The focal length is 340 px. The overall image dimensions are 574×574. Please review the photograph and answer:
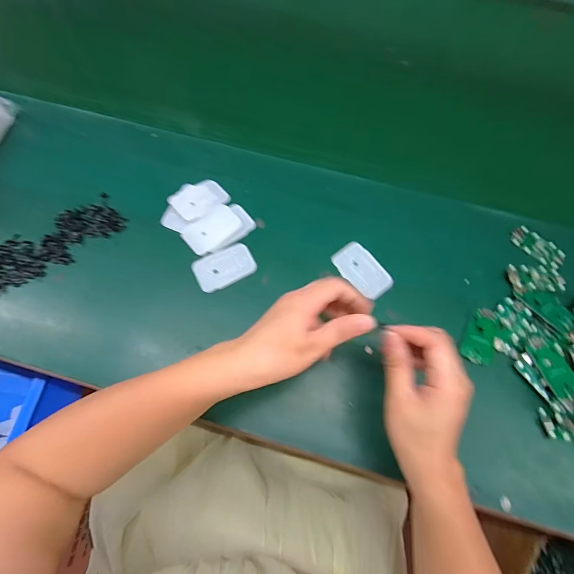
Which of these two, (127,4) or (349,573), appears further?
(127,4)

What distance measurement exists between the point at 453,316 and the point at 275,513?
0.292 m

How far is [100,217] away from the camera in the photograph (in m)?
0.426

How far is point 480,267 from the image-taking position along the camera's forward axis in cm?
41.1

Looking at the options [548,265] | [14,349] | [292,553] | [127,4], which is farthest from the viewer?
[127,4]

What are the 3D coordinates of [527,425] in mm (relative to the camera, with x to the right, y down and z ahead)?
(249, 143, 348)

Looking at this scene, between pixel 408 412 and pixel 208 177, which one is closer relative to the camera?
pixel 408 412

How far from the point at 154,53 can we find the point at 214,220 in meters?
1.336

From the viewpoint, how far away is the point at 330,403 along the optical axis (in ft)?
1.186

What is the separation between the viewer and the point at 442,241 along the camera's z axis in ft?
1.458

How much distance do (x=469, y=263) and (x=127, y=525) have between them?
1.621ft

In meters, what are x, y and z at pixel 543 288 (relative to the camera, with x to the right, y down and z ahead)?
(0.303, 0.002, 0.396)

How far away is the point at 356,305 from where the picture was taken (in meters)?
0.293

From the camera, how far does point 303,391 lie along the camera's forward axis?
1.215ft

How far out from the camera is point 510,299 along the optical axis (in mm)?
391

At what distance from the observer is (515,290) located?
39.7cm

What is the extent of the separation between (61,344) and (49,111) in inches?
13.27

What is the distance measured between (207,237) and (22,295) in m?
0.220

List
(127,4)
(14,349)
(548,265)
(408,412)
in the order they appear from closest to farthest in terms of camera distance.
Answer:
(408,412)
(14,349)
(548,265)
(127,4)

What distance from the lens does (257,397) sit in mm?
374

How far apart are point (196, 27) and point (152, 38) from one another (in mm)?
180

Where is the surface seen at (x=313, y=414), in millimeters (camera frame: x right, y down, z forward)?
(29, 138, 363)

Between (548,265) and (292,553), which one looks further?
(548,265)
